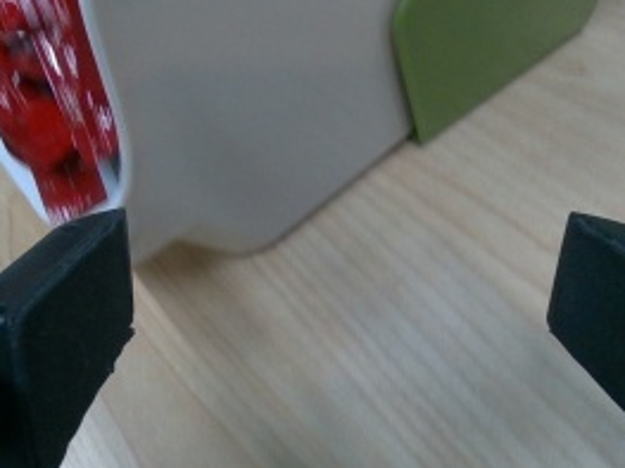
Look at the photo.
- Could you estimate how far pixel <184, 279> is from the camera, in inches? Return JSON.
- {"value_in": 6.6}
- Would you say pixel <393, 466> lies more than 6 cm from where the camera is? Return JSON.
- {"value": true}
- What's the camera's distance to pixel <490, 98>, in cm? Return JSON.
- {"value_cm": 22.0}
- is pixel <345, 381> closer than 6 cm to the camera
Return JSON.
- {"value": false}
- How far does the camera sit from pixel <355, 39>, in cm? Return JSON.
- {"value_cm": 13.4}
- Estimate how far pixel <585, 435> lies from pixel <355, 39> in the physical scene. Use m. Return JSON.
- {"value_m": 0.122}
